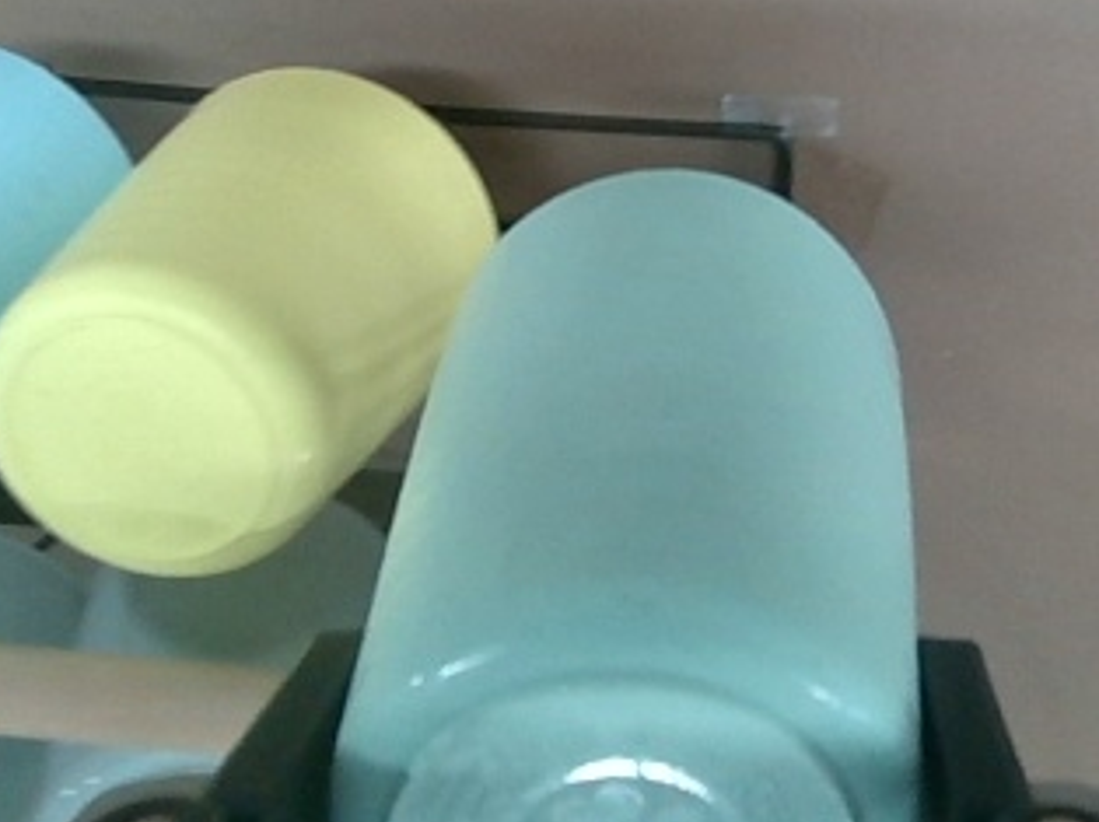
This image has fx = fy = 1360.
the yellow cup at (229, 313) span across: 6.1 centimeters.
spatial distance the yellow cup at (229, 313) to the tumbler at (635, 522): 10.4 centimeters.
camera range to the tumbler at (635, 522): 13.1 centimeters.
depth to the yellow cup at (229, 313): 20.7 centimeters.
